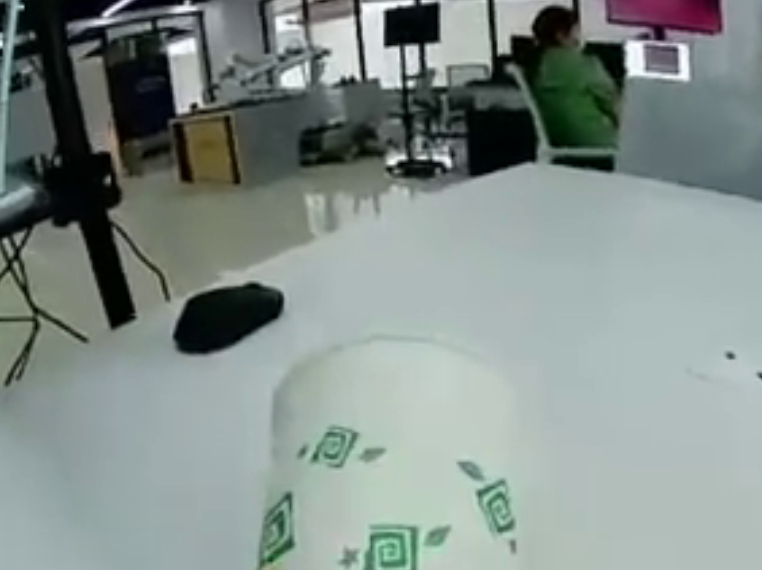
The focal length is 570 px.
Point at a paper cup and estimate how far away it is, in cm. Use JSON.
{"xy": [390, 517], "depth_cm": 10.1}
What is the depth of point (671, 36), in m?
2.18
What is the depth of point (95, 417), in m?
0.38
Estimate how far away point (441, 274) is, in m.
0.55
